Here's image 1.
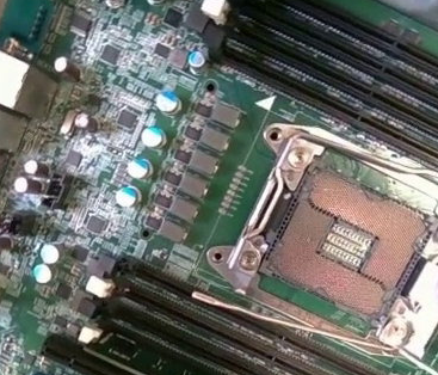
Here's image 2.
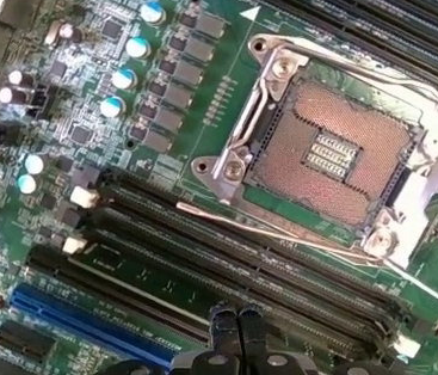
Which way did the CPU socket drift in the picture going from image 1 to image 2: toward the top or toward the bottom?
Toward the top.
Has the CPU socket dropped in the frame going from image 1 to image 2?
No.
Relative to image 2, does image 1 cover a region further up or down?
Up.
